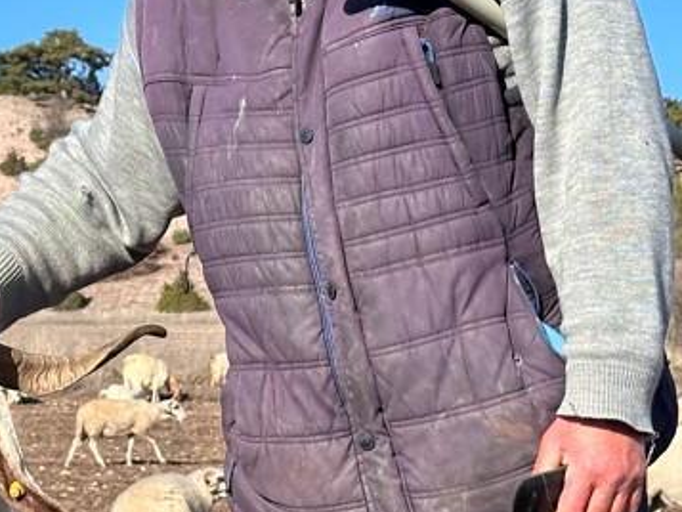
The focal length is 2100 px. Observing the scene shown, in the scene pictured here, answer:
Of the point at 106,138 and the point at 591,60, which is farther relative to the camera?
the point at 106,138

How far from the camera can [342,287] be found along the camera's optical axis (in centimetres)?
313

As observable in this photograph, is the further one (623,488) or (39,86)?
(39,86)

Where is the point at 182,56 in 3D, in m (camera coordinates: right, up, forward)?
(-0.26, 0.32, 3.39)

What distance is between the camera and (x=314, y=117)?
3.14 m

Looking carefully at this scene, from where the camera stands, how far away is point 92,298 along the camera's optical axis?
4682 cm

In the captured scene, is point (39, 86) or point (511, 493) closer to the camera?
point (511, 493)

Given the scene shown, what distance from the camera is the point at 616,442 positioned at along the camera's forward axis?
2.92 metres

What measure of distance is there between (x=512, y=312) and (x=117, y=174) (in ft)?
3.02

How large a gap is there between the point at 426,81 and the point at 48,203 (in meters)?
0.89

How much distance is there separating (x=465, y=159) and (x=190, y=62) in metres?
0.53

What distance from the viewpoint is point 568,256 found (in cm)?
300

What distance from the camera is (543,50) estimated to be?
305 cm

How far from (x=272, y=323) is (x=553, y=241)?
48 centimetres

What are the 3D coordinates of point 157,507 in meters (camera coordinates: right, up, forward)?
(-1.16, -1.58, 13.21)

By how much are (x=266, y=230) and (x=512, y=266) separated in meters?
0.39

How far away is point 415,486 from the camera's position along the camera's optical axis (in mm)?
3116

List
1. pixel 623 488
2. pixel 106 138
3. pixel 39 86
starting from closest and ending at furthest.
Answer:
pixel 623 488 < pixel 106 138 < pixel 39 86

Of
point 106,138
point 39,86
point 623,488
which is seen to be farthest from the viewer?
point 39,86

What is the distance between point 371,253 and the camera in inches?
122

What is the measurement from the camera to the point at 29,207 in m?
3.67

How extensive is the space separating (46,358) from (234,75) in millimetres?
703

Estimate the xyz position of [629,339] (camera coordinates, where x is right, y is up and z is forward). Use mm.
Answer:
(398, -115, 2917)
